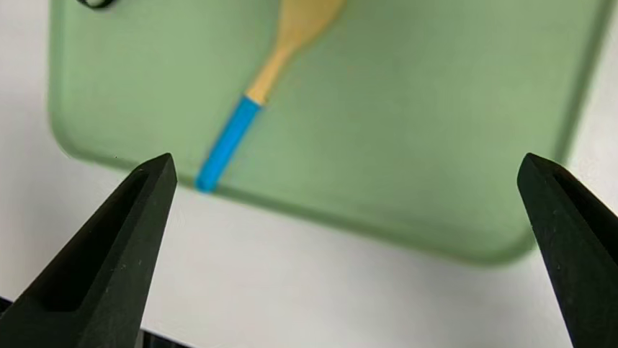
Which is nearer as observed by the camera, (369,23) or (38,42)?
(369,23)

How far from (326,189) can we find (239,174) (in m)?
0.07

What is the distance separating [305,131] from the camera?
0.33 meters

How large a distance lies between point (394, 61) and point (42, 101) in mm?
294

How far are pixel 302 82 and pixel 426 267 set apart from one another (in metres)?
0.15

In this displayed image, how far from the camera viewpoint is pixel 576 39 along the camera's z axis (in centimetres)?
27.6

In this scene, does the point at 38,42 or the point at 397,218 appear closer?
the point at 397,218

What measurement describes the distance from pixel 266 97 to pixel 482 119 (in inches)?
5.68

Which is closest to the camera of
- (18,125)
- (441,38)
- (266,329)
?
(441,38)

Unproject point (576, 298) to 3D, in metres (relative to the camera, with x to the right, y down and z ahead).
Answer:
(0.058, 0.027, 0.101)

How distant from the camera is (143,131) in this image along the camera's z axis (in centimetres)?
36.9

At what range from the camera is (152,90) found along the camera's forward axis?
362mm

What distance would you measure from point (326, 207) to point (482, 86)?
129mm

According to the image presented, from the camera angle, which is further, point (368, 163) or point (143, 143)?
point (143, 143)

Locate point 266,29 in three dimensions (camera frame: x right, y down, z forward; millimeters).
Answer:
(-29, -100, 328)

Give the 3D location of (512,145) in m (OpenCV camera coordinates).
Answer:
(0.126, -0.017, 0.293)

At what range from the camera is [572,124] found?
0.28m

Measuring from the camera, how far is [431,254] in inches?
12.42

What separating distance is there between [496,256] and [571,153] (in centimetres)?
7.8

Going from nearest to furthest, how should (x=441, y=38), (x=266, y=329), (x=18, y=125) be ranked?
(x=441, y=38), (x=266, y=329), (x=18, y=125)

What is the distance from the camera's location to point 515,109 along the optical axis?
0.950 feet

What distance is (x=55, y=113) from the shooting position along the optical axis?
1.271ft

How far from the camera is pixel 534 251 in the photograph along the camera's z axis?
0.978 ft
